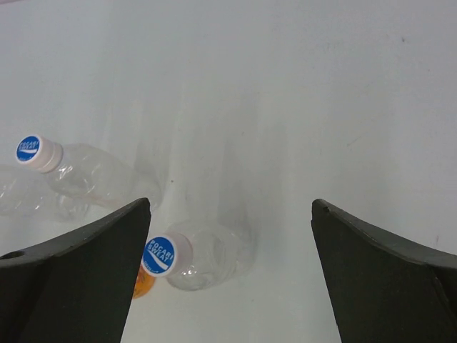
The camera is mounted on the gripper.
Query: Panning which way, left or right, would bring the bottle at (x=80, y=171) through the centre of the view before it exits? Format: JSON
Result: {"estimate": "left"}
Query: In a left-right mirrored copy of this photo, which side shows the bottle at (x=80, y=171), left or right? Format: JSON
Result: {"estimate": "right"}
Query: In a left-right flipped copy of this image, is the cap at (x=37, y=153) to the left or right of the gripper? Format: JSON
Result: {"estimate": "right"}
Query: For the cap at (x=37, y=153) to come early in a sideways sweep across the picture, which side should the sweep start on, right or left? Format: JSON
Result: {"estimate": "left"}
